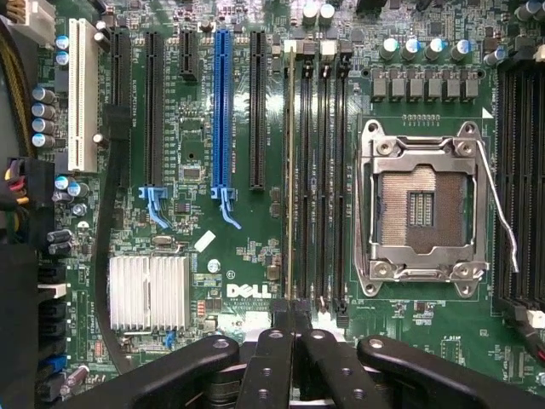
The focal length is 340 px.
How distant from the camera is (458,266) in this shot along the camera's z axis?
19.0cm

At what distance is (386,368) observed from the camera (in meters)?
0.095

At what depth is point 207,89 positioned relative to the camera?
0.655 feet

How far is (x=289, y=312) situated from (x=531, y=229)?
0.514 ft

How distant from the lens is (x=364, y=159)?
19.5 centimetres

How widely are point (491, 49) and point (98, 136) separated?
232 mm

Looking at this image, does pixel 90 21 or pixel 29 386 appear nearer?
pixel 29 386

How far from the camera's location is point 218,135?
0.191 meters

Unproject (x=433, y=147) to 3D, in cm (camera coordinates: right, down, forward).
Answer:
(9.2, -3.5, 19.1)

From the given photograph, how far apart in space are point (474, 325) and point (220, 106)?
19.7 centimetres

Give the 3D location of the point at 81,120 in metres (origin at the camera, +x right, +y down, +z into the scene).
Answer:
(-0.108, -0.050, 0.188)

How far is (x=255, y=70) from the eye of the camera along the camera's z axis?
0.635 feet

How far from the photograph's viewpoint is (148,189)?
18.5cm

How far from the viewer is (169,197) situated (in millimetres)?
201

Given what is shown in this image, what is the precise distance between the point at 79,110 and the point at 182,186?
0.232 ft

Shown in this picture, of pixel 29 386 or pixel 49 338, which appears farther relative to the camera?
pixel 49 338

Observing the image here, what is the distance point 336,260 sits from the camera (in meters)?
0.195

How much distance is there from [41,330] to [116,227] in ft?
0.244

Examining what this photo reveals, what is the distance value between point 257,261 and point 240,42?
0.131 m

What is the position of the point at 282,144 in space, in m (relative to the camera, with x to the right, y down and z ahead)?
(0.006, -0.038, 0.198)
